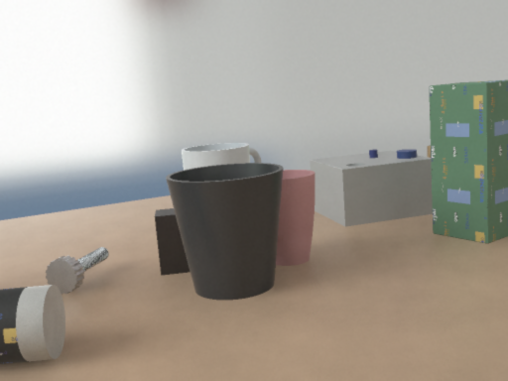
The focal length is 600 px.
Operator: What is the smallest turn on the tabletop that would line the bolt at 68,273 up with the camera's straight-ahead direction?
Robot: 17 deg
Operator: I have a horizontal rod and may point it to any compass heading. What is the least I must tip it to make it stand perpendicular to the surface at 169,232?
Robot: 0 deg
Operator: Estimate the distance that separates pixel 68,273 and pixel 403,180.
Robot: 14 inches
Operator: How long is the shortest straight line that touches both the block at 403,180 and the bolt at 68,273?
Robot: 9 inches
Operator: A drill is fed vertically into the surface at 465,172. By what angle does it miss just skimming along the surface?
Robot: 0 deg
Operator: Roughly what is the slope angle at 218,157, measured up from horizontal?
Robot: 89 deg
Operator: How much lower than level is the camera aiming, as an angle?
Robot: 10 deg
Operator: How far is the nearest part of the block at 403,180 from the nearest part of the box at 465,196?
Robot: 2 inches
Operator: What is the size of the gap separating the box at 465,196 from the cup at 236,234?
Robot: 7 inches
